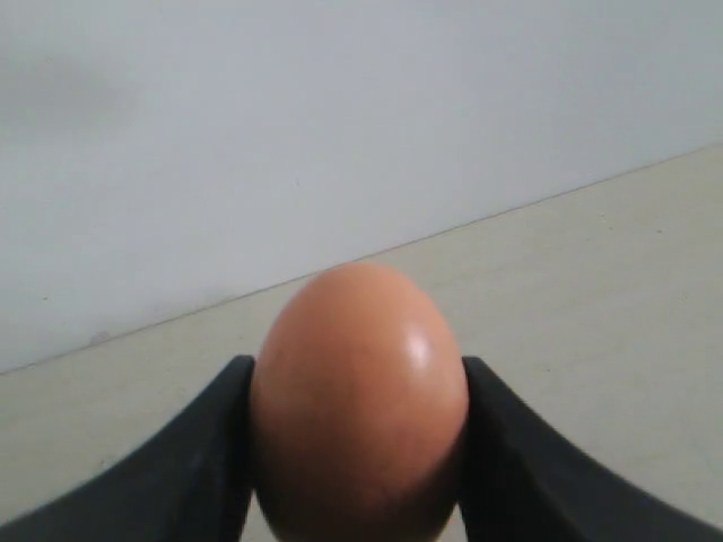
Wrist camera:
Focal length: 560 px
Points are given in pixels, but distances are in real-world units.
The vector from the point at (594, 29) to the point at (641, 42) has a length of 4.3 cm.
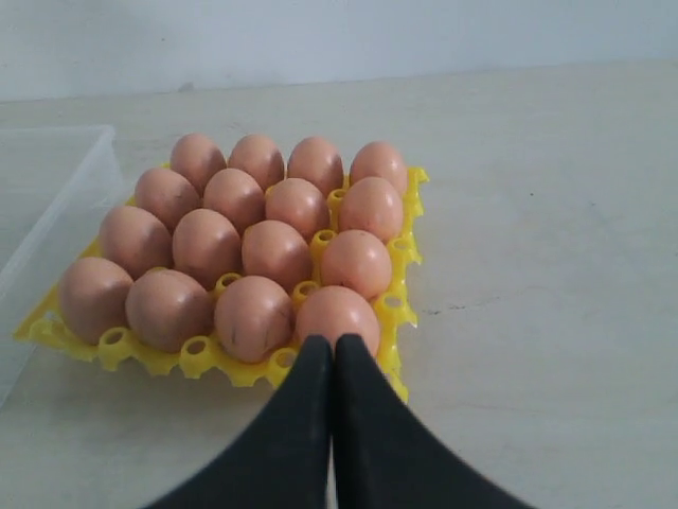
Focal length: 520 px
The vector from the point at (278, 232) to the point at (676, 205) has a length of 31.9 cm.
